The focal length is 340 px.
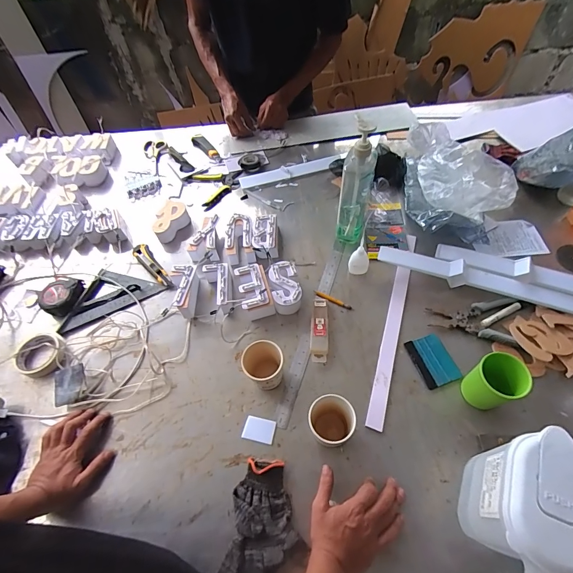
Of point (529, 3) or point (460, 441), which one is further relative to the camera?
point (529, 3)

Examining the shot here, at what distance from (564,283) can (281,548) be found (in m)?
0.749

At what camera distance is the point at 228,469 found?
57.8 centimetres

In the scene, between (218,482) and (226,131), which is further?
(226,131)

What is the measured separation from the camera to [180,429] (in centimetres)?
62.2

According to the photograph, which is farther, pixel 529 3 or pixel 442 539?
pixel 529 3

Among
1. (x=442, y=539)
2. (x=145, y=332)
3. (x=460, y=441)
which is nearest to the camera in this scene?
(x=442, y=539)

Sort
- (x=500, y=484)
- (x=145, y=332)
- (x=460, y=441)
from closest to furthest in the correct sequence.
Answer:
(x=500, y=484), (x=460, y=441), (x=145, y=332)

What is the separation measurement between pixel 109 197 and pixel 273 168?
54.0 centimetres

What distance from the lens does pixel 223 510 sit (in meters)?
0.546

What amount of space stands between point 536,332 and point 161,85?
2028 millimetres

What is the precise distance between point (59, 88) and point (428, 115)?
75.68 inches

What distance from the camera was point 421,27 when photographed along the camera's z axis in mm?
1581

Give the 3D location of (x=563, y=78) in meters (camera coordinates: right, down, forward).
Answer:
(1.544, -1.159, 1.871)

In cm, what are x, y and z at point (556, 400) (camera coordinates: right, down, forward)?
(48.4, 20.4, 60.1)

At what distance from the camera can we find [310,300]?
75.0 centimetres

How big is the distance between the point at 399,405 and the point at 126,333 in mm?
578

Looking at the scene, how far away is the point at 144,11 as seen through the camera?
5.179 feet

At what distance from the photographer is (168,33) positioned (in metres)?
1.676

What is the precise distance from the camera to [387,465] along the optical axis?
1.871 ft

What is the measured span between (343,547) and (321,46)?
1299mm

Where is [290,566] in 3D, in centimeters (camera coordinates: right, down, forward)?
(0.7, 41.6, 49.9)

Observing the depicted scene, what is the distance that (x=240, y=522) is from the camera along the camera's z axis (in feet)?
1.725
